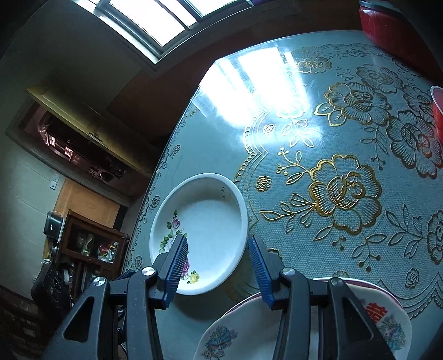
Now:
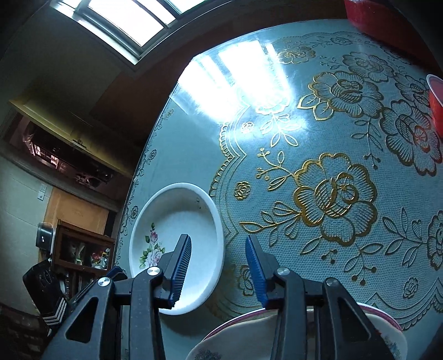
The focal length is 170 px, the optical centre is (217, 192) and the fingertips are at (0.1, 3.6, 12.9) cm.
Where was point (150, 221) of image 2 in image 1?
[173, 209]
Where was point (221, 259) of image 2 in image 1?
[244, 243]
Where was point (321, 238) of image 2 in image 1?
[332, 226]
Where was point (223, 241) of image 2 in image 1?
[247, 225]
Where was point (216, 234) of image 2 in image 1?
[241, 219]
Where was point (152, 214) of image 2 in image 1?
[176, 202]
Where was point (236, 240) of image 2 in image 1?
[256, 227]
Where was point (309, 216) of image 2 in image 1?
[322, 207]
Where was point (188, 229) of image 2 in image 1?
[211, 216]
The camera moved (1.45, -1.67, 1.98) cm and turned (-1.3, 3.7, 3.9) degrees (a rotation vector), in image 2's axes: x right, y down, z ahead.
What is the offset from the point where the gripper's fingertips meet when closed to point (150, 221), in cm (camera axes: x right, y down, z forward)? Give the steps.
Match in image 1: (173, 209)
Lens distortion: too large to triangulate
Estimated depth ≈ 22.4 cm
Right of the camera ≈ -9.4 cm
Down from the camera ≈ 4.0 cm
From the fingertips = (right, down, depth) − fingertips = (-9.4, 4.0, 22.4) − (0.1, 3.6, 12.9) = (-9.5, 0.4, 9.5) cm
Between the fingers? no
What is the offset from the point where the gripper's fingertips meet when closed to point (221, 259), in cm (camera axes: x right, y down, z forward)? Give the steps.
Match in image 1: (244, 243)
Lens distortion: too large to triangulate
Estimated depth ≈ 13.3 cm
Right of the camera ≈ 0.3 cm
Down from the camera ≈ 5.5 cm
From the fingertips = (right, down, depth) − fingertips = (0.3, 5.5, 13.3) − (0.1, 3.6, 12.9) = (0.2, 1.9, 0.4) cm
Between the fingers? no
